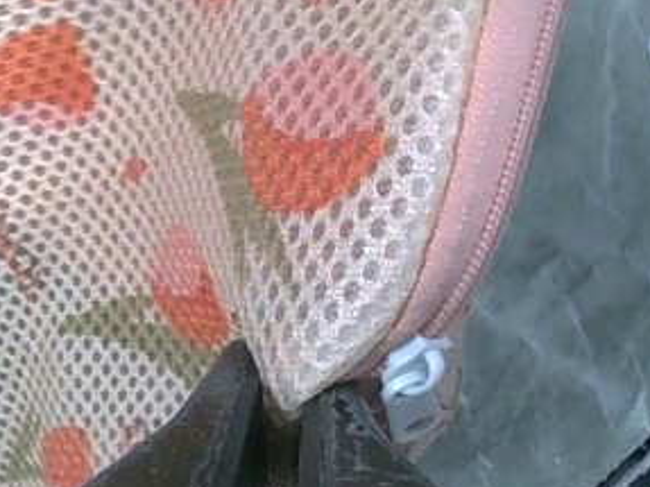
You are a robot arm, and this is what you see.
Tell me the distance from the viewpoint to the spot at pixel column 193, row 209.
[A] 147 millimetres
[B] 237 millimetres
[A]
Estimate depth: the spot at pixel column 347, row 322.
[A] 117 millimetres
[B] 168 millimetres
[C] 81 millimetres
[A]
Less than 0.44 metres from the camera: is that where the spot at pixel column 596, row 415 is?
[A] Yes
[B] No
[A]
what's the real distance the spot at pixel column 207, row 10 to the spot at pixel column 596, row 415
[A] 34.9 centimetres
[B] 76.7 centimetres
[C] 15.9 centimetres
[C]
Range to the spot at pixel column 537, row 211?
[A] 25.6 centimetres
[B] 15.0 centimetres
[A]
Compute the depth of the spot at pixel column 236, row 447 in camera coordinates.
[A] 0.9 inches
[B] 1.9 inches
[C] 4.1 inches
[C]
